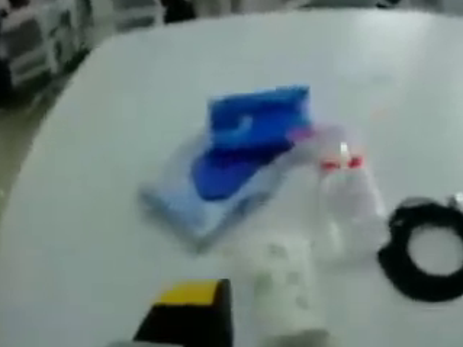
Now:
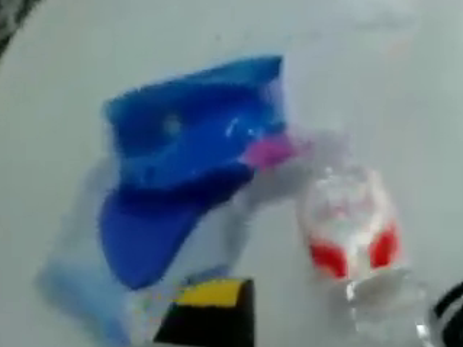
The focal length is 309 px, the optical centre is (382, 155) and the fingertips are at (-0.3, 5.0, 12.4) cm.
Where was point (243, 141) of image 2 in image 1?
[286, 128]
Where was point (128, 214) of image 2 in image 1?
[211, 163]
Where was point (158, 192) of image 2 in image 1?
[234, 150]
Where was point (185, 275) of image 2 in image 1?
[245, 196]
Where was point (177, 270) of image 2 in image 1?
[241, 194]
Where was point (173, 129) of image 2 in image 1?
[244, 120]
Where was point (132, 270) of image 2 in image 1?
[213, 191]
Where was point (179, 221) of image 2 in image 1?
[243, 169]
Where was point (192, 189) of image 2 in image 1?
[253, 151]
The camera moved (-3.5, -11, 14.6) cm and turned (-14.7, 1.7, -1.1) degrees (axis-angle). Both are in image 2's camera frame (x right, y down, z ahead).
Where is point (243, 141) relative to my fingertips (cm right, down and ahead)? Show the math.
Match in image 1: (286, 128)
Lens distortion: large, but it has little effect on this depth
Corrected for the turn = (286, 128) rotated by (14.7, -1.7, 1.1) degrees = (271, 42)
Disparity in y = 42 − 141 = -99 px
Pixels from centre = 42 − 155 = -113 px
Depth = (focal length × move down − pixels from centre × move ahead) ÷ disparity = (309 × (-11) − (-113) × 14.6) ÷ (-99) = (-3399 − (-1649.8)) ÷ (-99) = -1749.2 ÷ (-99) = 17.7 cm
Right of the camera ≈ -8.6 cm
Down from the camera ≈ -0.9 cm
Offset = (right, down, depth) − fingertips = (-8.6, -0.9, 17.7) − (-0.3, 5.0, 12.4) = (-8.3, -5.9, 5.3) cm
Between the fingers? no
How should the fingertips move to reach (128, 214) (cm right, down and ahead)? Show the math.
Match in image 1: (211, 163)
Lens distortion: too large to triangulate
Depth ≈ 14.7 cm
Right of the camera ≈ -16.5 cm
Down from the camera ≈ 3.8 cm
Offset = (right, down, depth) − fingertips = (-16.5, 3.8, 14.7) − (-0.3, 5.0, 12.4) = (-16.2, -1.2, 2.3) cm
Between the fingers? no
